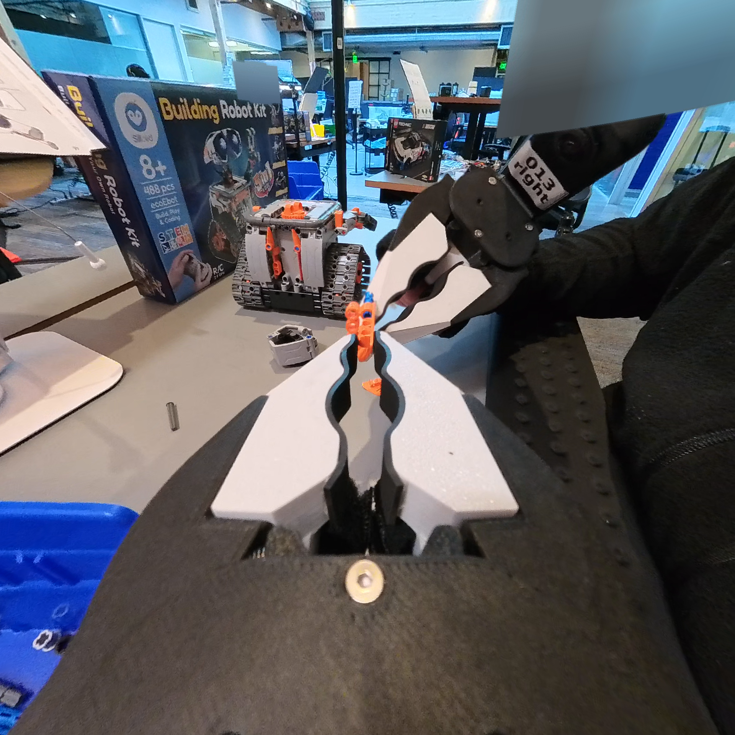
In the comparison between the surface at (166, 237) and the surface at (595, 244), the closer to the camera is the surface at (595, 244).
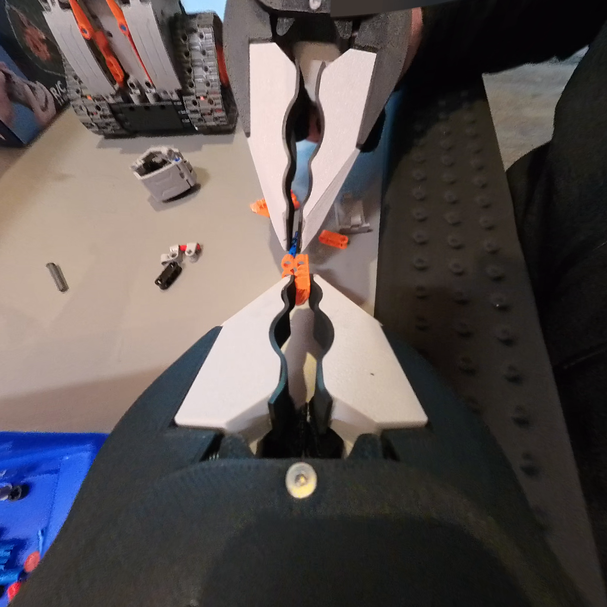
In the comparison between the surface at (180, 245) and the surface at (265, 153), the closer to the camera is the surface at (265, 153).
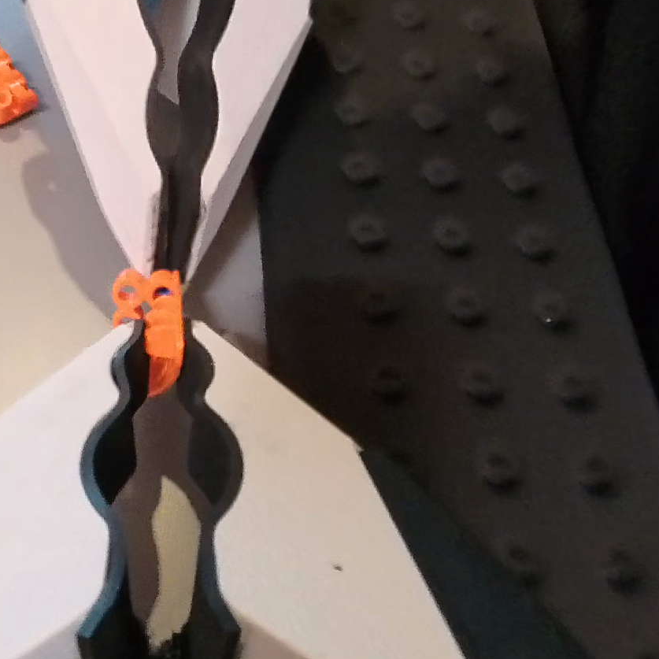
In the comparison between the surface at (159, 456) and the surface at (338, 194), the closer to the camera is the surface at (159, 456).
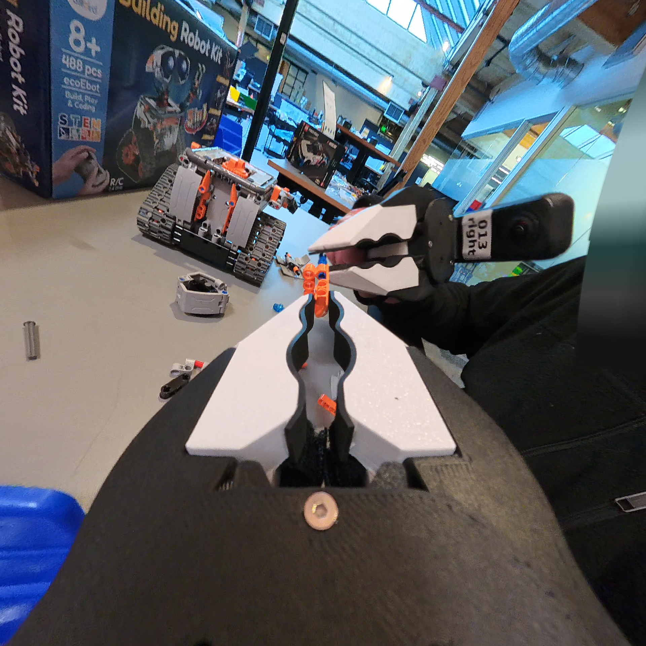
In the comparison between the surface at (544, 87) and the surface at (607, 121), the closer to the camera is the surface at (607, 121).
